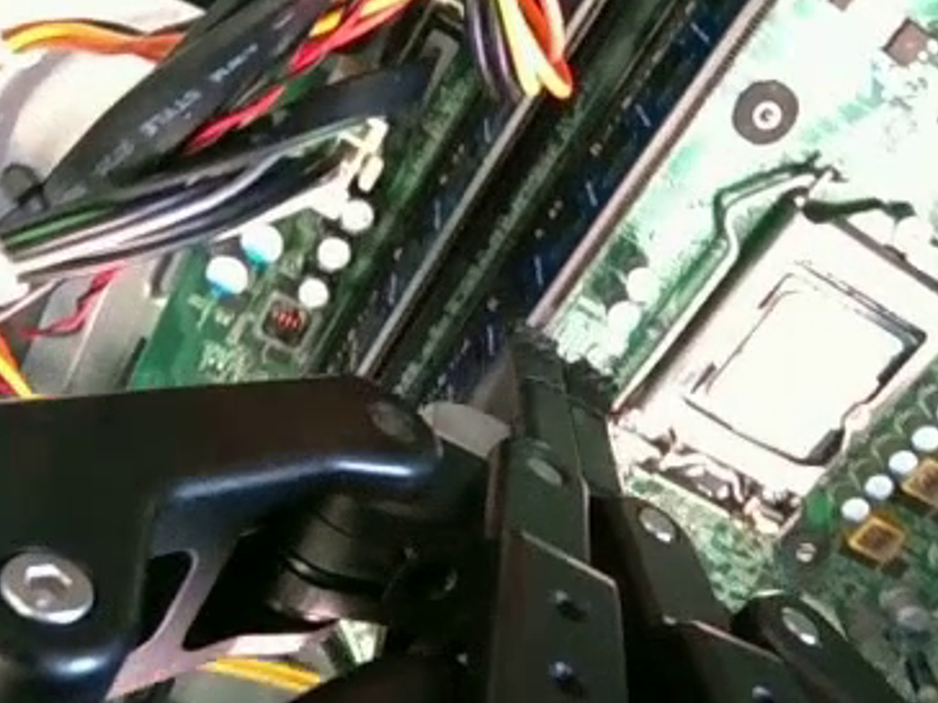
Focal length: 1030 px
Imagine arms parked at each side of the frame. Which arm, left or right, would need to stretch less to reach the motherboard at <903, 217>? -> right
Which way should the CPU socket slide to reach the farther side edge of the photo, left or right? -> left
